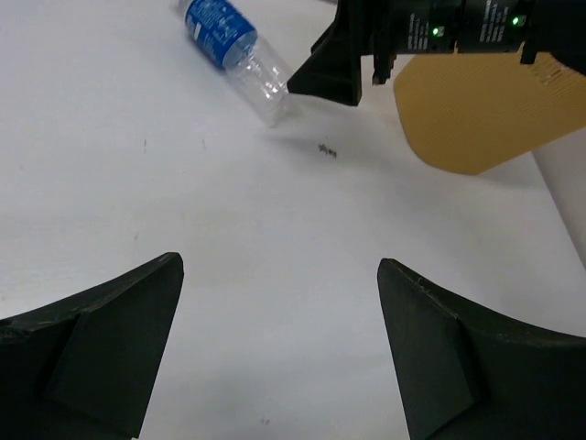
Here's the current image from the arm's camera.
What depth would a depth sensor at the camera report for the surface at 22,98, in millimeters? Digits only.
339
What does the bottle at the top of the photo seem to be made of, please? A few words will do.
Clear plastic
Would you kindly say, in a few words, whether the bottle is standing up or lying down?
Lying on its side
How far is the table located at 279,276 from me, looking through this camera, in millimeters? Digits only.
394
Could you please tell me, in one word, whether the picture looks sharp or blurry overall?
Blurry
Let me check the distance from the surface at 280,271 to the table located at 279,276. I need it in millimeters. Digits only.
5
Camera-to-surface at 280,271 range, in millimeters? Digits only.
397
